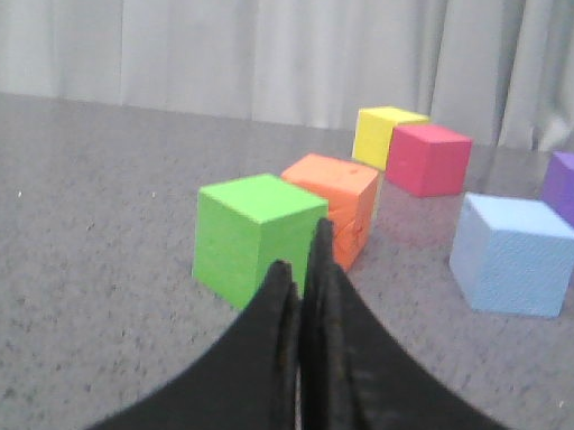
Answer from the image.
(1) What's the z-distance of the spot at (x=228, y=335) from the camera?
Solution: 91 mm.
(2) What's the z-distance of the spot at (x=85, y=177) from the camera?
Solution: 516 mm.
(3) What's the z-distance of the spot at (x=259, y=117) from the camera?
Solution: 791 mm.
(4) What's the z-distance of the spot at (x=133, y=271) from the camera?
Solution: 371 mm.
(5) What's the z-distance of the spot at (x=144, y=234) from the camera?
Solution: 421 mm.
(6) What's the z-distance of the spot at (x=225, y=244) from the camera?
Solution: 338 mm.
